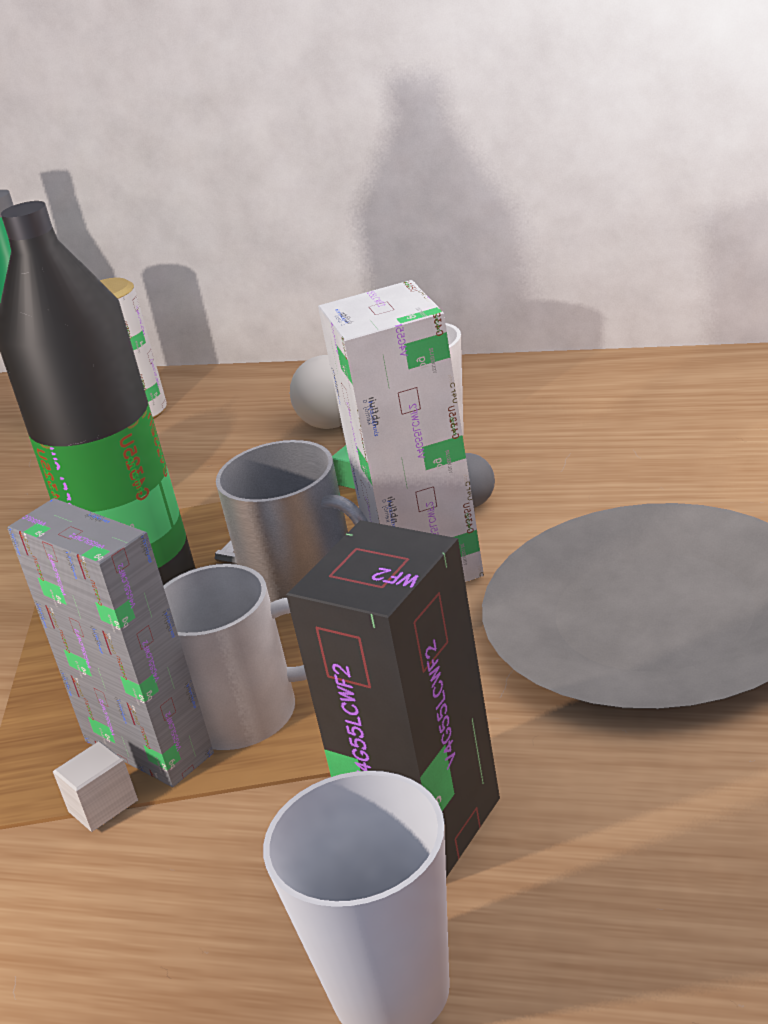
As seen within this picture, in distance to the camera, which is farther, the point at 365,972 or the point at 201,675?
the point at 201,675

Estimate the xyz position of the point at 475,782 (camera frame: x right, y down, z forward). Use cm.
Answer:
(5.2, 15.4, 77.3)

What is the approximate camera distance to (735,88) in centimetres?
113.2

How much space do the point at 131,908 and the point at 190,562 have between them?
1.057 ft

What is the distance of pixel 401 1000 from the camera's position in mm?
657

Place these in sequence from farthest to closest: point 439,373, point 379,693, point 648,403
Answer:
point 648,403
point 439,373
point 379,693

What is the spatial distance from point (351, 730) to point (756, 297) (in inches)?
27.08

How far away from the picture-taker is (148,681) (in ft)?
2.687

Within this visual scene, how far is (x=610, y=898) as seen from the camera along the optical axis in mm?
730

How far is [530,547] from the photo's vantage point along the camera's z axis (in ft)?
3.277

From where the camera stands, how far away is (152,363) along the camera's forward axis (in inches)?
51.26

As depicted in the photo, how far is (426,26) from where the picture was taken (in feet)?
3.827

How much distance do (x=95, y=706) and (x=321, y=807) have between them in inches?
9.67

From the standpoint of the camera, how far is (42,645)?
1.017 meters

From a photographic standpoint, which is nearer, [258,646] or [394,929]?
[394,929]

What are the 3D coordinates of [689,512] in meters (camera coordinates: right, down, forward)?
(0.226, 0.000, 1.005)

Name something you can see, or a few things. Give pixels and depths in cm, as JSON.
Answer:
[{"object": "ball", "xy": [315, 394], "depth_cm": 120.1}, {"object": "cup", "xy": [361, 858], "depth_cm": 70.0}]

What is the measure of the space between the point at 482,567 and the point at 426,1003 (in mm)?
386
